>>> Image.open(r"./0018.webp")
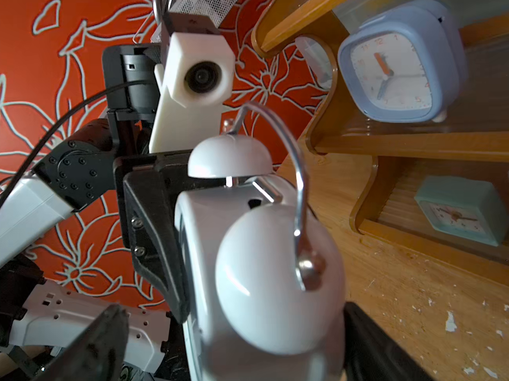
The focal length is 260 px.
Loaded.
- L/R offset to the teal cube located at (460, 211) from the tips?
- 22.5 centimeters to the right.
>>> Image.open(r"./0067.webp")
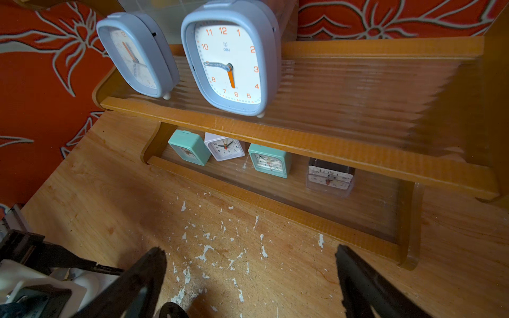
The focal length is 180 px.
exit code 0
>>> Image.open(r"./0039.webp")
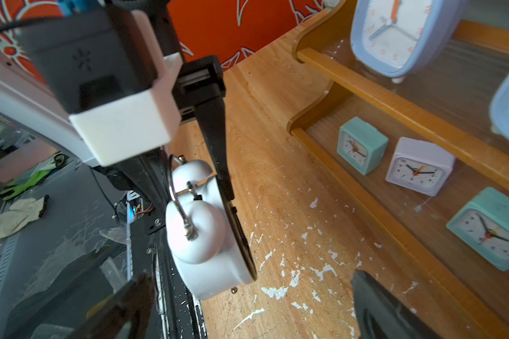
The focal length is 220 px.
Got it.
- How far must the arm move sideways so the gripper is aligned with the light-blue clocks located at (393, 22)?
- 14.3 centimeters to the right.
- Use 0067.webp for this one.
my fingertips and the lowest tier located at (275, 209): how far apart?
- 19.6 centimeters.
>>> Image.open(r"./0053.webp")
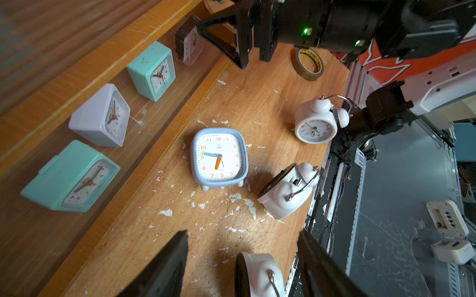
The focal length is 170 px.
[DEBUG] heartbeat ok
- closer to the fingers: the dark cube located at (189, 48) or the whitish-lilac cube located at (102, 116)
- The whitish-lilac cube.
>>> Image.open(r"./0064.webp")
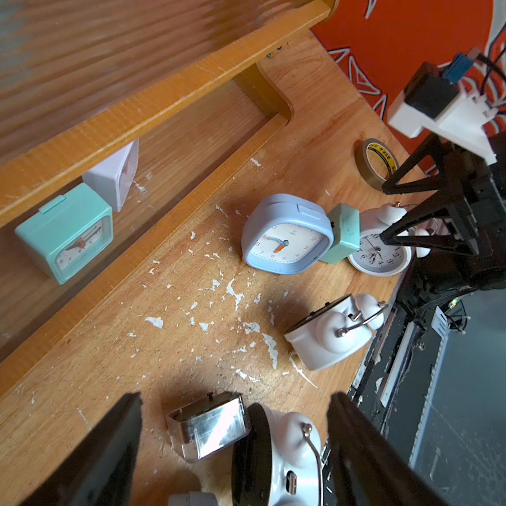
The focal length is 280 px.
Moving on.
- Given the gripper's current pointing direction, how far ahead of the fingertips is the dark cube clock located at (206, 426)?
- 7.6 centimeters.
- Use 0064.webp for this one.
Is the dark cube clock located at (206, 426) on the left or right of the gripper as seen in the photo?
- Left.
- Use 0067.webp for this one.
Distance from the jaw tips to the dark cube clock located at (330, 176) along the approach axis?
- 14.5 centimeters.
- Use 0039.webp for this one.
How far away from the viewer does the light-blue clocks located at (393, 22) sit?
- 21.9 centimeters.
